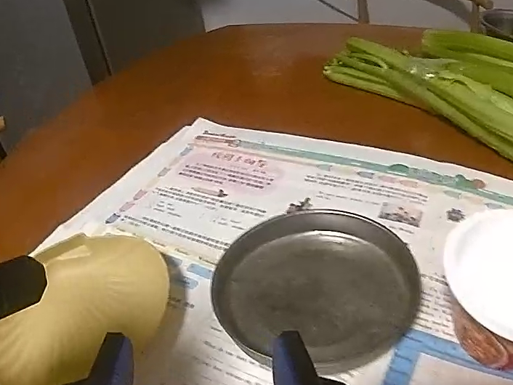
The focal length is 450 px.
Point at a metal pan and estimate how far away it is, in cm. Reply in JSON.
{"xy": [330, 277], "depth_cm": 30.6}
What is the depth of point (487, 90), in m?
0.367
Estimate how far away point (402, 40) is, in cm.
61.2
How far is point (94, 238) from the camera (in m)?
0.351
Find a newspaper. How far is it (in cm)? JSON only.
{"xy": [213, 181], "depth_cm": 41.9}
